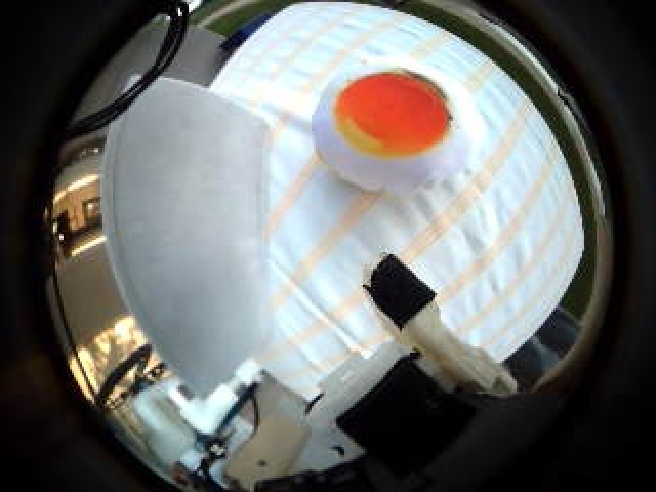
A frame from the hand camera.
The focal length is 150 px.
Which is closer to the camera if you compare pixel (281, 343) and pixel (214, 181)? Pixel (214, 181)
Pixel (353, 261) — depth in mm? Around 160 mm
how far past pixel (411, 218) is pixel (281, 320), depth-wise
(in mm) Around 93 mm
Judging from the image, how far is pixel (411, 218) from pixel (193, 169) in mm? Around 186 mm
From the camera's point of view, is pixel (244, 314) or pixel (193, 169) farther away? Pixel (244, 314)
